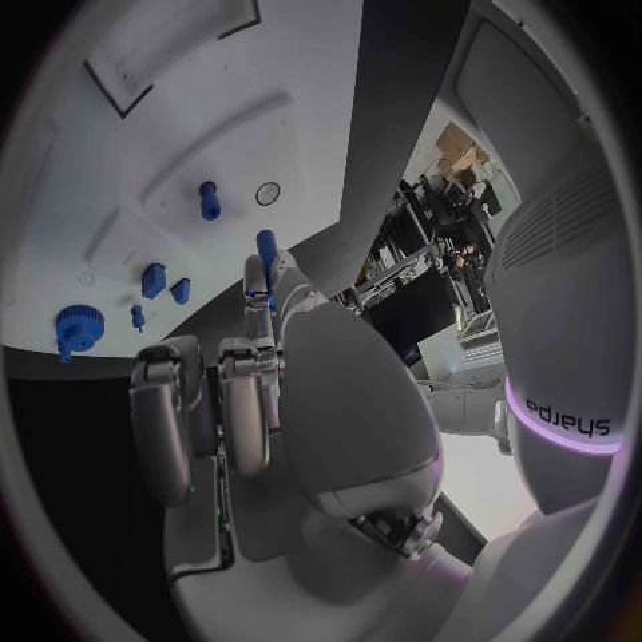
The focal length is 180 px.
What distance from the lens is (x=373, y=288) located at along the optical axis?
1.18 meters

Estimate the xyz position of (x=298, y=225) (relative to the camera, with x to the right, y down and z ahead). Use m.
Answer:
(-0.022, -0.093, 0.207)

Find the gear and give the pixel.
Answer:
(75, 328)

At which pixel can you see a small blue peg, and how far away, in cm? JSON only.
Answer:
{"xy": [266, 246], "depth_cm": 13.6}

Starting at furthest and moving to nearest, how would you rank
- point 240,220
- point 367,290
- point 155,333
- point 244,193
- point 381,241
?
point 381,241
point 367,290
point 155,333
point 240,220
point 244,193

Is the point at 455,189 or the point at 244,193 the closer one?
the point at 244,193

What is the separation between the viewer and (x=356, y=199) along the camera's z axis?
0.23 m

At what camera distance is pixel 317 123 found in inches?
4.12

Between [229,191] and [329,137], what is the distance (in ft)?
0.29

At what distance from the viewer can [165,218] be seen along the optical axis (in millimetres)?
96

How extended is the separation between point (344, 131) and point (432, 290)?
4.343ft

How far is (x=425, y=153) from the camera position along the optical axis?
4.393ft

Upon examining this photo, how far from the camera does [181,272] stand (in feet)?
0.49

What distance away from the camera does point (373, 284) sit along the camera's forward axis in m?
1.11

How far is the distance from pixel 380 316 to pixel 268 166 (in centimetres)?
140.4

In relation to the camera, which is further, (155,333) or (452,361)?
(452,361)

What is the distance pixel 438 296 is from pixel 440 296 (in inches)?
0.80

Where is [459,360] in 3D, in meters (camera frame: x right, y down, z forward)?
(2.846, 0.641, 2.867)

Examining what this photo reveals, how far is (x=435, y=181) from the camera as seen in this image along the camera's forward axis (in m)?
1.88
